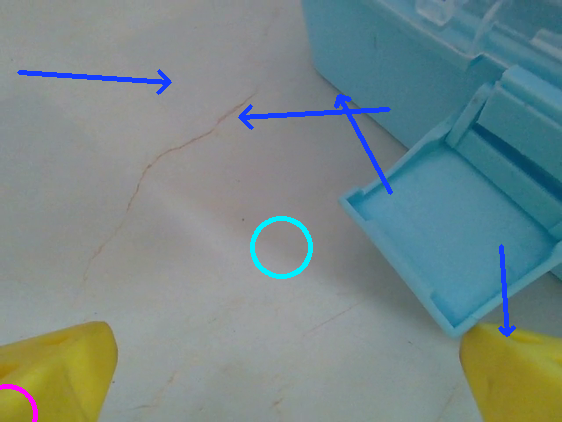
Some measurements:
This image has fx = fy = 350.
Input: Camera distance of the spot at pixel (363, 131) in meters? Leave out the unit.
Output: 0.165
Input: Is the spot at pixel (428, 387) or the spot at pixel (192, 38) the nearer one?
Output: spot at pixel (428, 387)
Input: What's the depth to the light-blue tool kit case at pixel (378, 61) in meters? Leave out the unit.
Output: 0.129
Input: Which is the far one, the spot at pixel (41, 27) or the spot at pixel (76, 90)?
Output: spot at pixel (41, 27)
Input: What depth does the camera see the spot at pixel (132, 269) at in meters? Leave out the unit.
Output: 0.157
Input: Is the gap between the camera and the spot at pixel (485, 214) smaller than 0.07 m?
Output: No.
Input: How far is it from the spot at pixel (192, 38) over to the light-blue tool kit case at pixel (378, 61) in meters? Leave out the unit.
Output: 0.143
